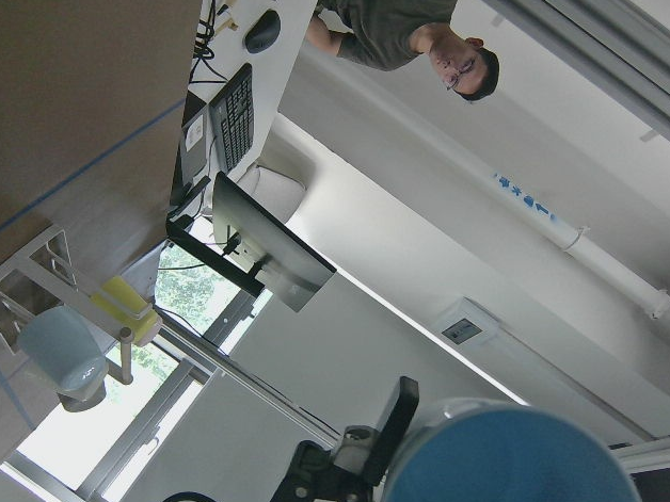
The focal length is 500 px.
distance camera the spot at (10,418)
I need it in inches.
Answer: I'd estimate 37.7 in.
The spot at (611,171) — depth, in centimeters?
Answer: I'd say 251.9 cm.
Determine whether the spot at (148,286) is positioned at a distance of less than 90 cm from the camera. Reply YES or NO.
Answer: NO.
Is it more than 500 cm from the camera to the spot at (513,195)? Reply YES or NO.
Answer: NO.
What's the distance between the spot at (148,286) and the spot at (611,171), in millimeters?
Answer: Close to 2325 mm.
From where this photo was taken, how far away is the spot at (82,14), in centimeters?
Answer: It's about 45.7 cm away.
